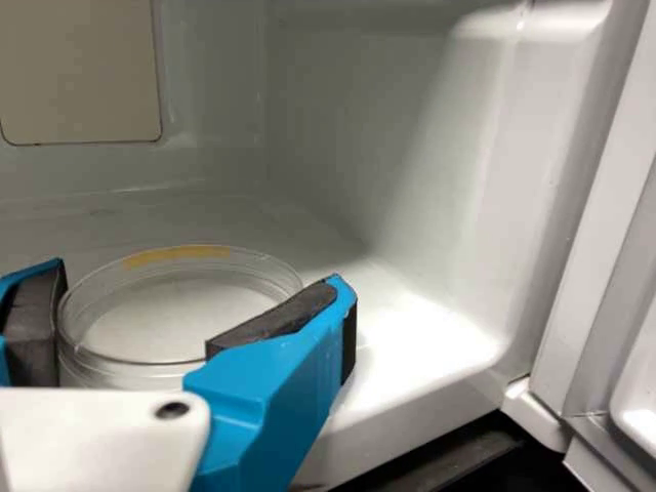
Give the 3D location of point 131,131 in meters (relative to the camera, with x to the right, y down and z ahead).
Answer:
(-0.145, -0.083, 0.350)

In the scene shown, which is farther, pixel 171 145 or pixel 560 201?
pixel 171 145

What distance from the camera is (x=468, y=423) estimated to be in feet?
0.738

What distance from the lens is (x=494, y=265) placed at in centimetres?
19.7

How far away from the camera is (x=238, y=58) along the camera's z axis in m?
0.357

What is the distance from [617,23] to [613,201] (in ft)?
0.184

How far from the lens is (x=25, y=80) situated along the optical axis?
0.305m

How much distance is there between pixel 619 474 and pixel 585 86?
0.454ft

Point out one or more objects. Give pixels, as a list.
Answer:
- clear round petri dish (169, 323)

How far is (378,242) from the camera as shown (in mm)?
274

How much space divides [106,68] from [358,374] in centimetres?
27.8

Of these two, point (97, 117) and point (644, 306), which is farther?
point (97, 117)

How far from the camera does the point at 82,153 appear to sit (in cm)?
34.1

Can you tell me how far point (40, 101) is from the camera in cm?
31.4

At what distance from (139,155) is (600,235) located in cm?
31.7

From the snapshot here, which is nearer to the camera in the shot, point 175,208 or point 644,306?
point 644,306

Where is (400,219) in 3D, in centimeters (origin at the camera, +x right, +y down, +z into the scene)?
(4.1, -1.2, 25.2)

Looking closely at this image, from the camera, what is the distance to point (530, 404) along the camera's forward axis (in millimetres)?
210
